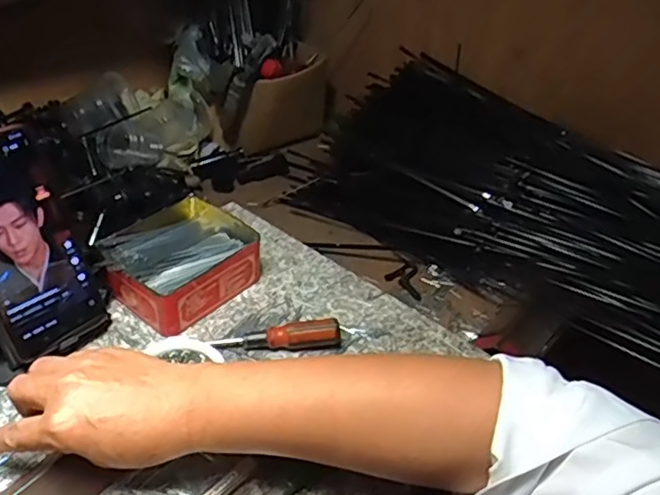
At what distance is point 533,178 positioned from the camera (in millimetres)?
673

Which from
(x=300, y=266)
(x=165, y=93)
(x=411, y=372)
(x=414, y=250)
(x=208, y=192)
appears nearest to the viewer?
(x=411, y=372)

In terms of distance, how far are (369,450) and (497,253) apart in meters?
0.34

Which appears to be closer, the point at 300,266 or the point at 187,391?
the point at 187,391

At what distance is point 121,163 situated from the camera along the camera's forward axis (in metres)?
0.69

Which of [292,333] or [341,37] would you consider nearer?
[292,333]

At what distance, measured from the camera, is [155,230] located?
574 millimetres

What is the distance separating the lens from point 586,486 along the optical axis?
29.2 centimetres

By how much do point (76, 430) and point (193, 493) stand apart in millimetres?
103

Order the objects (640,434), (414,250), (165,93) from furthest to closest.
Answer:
(165,93), (414,250), (640,434)

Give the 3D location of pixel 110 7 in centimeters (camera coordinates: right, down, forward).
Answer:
(-28.8, -31.5, 80.3)

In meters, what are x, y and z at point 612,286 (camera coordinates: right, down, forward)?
(0.270, 0.037, 0.590)

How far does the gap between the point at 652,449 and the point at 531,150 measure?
441 mm

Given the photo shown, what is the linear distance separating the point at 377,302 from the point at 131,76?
52.3 centimetres

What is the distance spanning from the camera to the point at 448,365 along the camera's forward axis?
14.40 inches

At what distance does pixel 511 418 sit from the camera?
324 mm

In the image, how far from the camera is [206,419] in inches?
14.03

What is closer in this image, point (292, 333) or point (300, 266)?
point (292, 333)

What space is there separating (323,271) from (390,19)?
392mm

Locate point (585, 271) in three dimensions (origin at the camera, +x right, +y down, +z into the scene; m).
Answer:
(0.253, 0.024, 0.612)

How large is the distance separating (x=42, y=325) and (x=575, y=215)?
52.3 centimetres

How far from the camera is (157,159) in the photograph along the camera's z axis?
72.1 cm

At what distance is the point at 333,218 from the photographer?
0.75 meters
